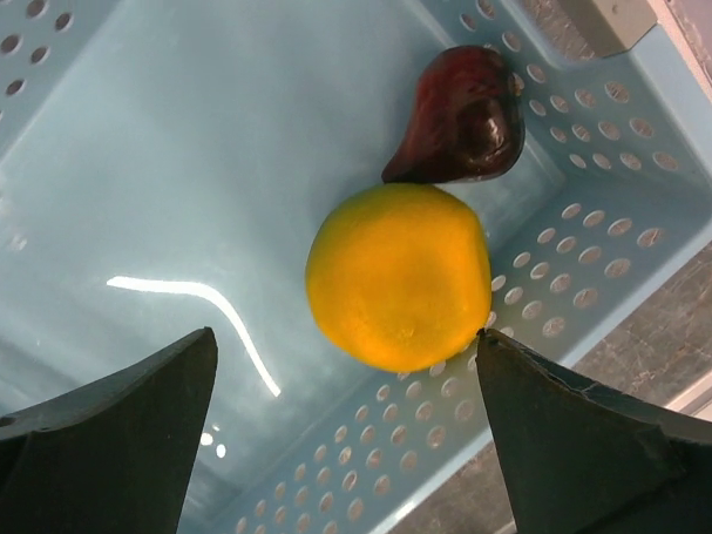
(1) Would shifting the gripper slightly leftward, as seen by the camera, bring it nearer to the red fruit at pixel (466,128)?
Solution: No.
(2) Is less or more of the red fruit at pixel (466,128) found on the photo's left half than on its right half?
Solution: Less.
